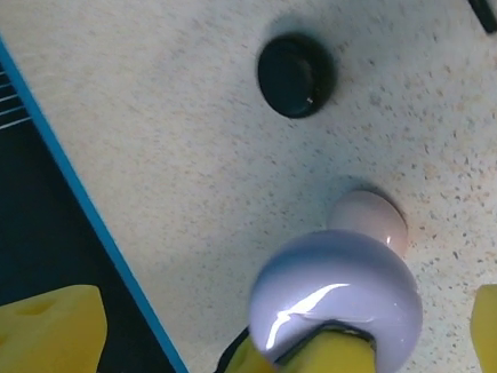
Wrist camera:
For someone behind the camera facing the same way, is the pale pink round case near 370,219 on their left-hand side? no
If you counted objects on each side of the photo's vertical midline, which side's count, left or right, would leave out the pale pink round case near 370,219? left
